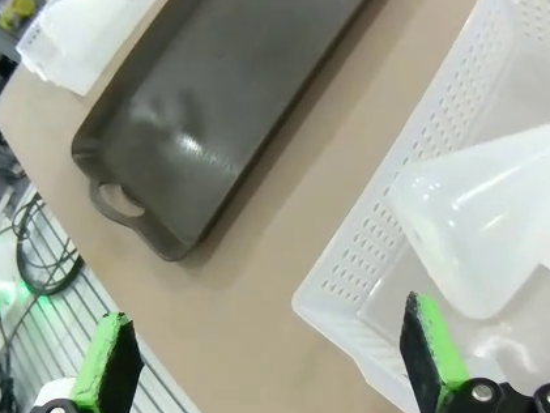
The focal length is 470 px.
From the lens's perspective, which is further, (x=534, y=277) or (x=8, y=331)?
(x=8, y=331)

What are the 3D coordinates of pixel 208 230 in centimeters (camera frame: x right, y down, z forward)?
(-6.1, 2.2, 43.4)

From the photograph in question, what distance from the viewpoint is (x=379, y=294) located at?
34.4cm

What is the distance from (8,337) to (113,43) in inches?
23.20

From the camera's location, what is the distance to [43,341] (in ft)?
2.440

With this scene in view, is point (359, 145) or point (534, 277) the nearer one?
point (534, 277)

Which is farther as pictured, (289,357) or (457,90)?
(289,357)

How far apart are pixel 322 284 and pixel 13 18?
4011mm

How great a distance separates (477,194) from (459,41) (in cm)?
11.4

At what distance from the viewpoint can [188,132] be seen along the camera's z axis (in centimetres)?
50.5

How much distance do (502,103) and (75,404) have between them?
1.167ft

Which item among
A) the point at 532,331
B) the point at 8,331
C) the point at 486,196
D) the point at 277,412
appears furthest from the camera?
the point at 8,331

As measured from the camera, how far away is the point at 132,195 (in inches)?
20.39

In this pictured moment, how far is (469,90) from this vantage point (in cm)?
32.5

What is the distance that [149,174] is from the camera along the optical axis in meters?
0.515

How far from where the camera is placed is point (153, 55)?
0.582 m

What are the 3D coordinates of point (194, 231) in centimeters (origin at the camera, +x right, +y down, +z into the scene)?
(-7.8, 2.5, 45.4)

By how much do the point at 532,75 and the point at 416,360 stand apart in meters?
0.308

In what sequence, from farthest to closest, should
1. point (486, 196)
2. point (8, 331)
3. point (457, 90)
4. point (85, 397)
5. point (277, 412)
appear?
1. point (8, 331)
2. point (277, 412)
3. point (457, 90)
4. point (486, 196)
5. point (85, 397)

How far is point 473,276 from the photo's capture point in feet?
0.831

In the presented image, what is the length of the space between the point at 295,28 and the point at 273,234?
0.223 m

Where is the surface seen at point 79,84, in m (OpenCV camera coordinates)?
(-0.288, -0.181, 0.642)

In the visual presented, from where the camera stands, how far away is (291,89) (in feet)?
1.477
